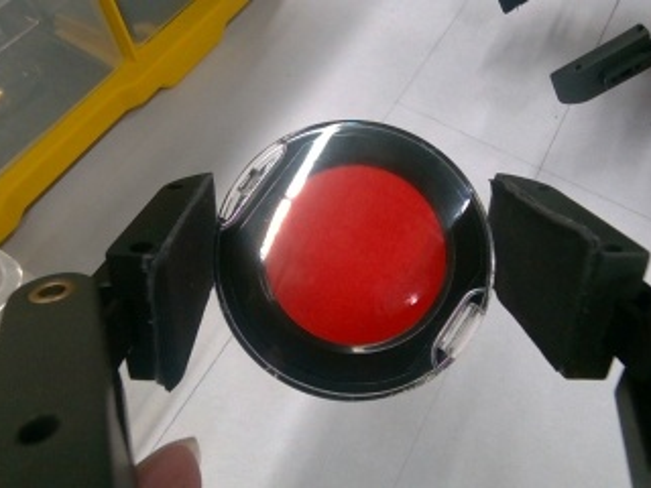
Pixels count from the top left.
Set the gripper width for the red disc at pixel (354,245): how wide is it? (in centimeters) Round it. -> about 4 centimeters
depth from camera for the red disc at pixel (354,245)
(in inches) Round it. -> about 4 inches
